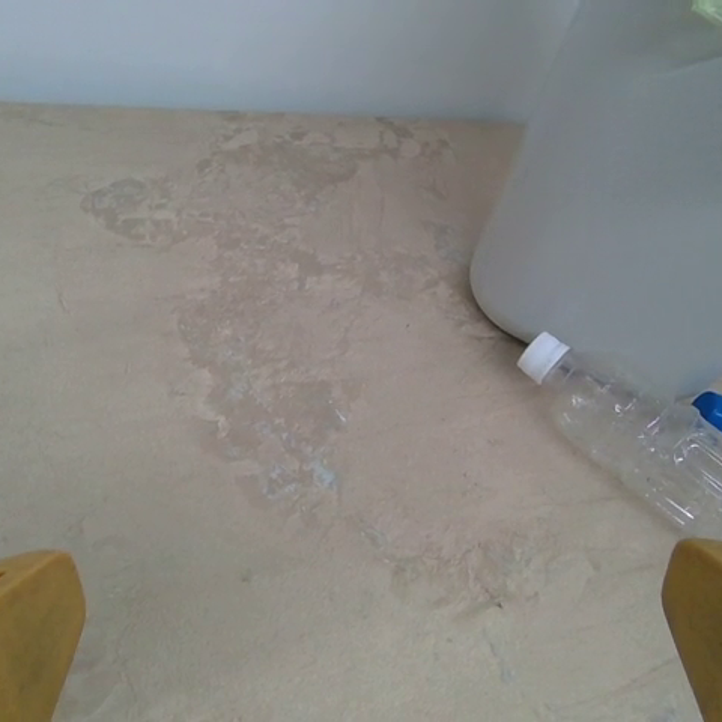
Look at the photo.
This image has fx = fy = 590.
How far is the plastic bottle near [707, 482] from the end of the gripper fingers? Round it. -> 33 centimeters
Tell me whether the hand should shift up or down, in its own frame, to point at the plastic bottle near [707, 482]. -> down
